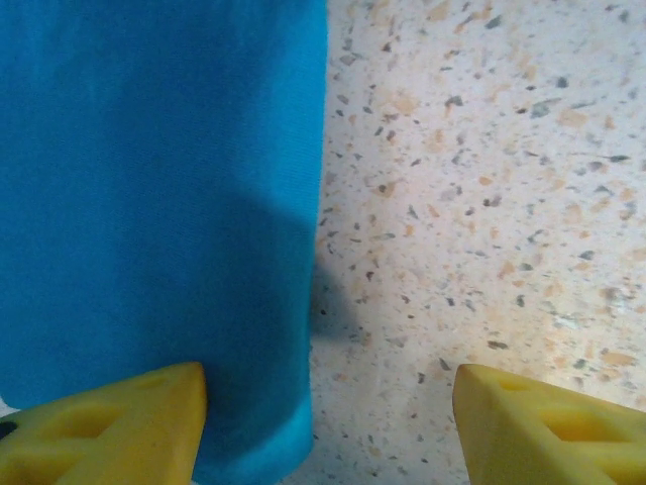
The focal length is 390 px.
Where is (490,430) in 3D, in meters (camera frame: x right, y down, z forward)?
(0.032, 0.036, 0.075)

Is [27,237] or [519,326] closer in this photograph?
[519,326]

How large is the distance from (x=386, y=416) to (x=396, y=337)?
25mm

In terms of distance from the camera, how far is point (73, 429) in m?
0.07

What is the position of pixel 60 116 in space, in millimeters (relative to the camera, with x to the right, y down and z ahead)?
(-74, -35, 109)

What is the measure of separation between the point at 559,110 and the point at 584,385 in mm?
62

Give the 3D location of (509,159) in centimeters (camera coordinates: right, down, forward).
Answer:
(4.1, -1.8, 8.6)

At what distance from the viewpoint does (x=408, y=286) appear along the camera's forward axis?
0.10m

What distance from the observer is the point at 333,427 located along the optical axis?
0.12 meters

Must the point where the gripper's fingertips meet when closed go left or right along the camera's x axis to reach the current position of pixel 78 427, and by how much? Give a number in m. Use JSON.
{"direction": "left", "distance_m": 0.045}

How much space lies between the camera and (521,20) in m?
0.08

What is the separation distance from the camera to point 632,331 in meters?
0.08

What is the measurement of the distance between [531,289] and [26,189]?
0.461 ft

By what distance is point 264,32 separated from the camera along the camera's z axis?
87 mm

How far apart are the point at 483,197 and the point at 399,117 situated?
2.7 centimetres

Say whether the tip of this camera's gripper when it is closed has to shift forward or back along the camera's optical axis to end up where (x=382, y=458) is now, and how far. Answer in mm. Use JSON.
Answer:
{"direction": "forward", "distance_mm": 22}

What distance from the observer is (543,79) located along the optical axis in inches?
3.18

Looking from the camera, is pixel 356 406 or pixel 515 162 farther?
pixel 356 406

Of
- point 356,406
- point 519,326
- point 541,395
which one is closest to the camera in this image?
point 541,395

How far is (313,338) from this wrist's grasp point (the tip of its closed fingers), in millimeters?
23

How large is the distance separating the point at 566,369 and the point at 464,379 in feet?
0.09

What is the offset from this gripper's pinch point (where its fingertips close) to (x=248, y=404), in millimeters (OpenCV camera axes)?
(-20, 7, 7)

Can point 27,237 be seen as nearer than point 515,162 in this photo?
No

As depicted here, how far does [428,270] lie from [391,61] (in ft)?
0.17

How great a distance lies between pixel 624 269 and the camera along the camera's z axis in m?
0.08

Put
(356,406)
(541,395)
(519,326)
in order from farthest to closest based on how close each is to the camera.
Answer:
(356,406), (519,326), (541,395)

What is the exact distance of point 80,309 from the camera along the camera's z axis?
112 millimetres
